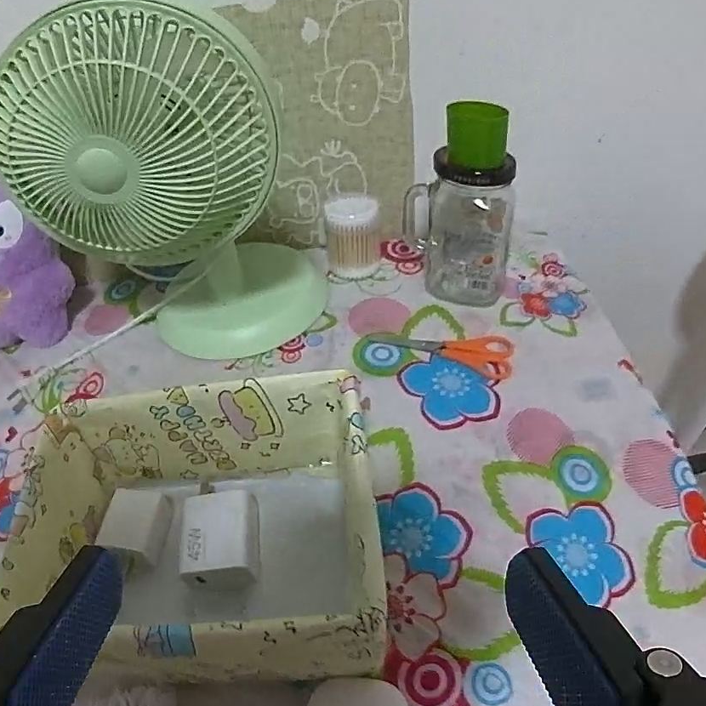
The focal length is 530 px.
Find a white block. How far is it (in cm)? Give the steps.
Position in the image: (219, 535)
Edge pixels: (219, 492), (219, 589)
Span in pixels = 589 - 492 = 97 px
True span: about 6.2 cm
Depth = focal length * true span / span in pixels = 530 * 6.2 / 97 = 33.9 cm
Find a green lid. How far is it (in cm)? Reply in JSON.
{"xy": [479, 124], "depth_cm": 35.2}
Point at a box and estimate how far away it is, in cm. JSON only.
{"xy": [299, 420], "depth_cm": 32.2}
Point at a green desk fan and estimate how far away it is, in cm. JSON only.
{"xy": [134, 116], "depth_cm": 25.8}
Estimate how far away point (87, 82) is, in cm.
24.1
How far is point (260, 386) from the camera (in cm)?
30.6
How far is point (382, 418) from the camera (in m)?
0.402
